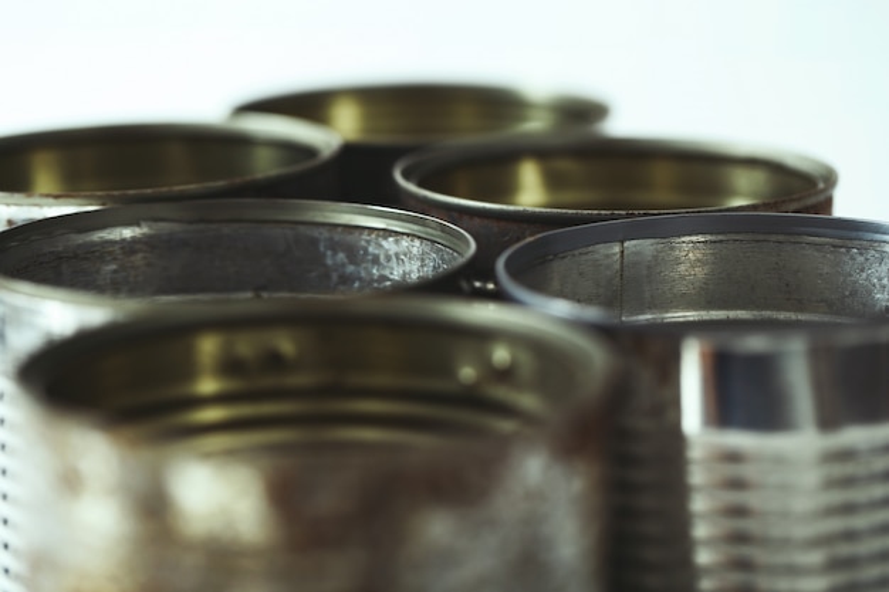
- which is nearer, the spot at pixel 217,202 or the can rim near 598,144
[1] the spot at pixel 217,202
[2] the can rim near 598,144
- 1
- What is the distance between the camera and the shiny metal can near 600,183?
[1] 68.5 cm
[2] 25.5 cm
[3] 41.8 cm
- 3
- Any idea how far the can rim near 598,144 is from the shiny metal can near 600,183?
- 0.7 cm
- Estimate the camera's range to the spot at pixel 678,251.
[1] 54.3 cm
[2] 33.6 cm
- 2
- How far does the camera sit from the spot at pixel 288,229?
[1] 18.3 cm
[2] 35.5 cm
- 2
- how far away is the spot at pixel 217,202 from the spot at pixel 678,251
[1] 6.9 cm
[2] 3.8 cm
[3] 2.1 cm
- 1
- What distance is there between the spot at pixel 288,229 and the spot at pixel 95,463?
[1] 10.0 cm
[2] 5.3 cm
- 1
